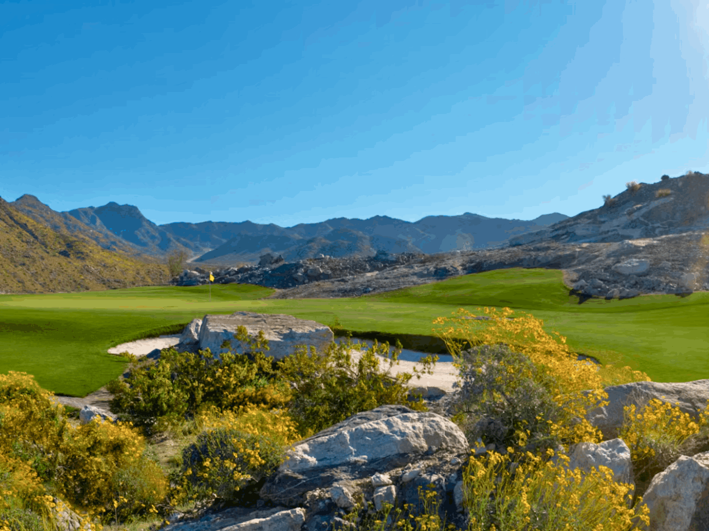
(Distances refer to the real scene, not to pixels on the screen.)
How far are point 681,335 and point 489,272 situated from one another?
3458cm

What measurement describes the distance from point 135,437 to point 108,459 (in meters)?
1.15

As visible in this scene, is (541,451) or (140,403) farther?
(140,403)

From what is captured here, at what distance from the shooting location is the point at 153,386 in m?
12.6

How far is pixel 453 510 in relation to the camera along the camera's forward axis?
6.19 metres

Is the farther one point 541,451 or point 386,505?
point 541,451

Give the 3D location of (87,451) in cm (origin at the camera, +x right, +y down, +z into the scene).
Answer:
(-472, 332, 891)

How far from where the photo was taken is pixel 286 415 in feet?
33.1

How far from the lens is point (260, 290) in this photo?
211 ft

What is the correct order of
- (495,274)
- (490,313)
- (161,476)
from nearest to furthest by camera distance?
(161,476) < (490,313) < (495,274)

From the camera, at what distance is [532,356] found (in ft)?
29.2

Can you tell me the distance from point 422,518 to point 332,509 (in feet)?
4.57

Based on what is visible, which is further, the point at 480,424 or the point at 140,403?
the point at 140,403

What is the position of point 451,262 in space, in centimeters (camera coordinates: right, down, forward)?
(1360, -34, 6574)

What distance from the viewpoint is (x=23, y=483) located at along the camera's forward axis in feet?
27.2

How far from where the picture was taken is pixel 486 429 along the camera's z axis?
7.64 meters

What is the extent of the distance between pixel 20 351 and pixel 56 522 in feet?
54.7

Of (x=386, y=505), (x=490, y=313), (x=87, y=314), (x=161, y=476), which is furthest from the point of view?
(x=87, y=314)

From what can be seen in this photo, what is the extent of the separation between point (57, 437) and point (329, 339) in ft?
30.5

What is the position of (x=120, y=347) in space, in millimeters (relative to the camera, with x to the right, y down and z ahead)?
(-9957, 3513, 21272)

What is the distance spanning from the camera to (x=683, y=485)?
240 inches

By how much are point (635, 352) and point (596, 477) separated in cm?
1398

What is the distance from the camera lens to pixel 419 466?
6891 mm
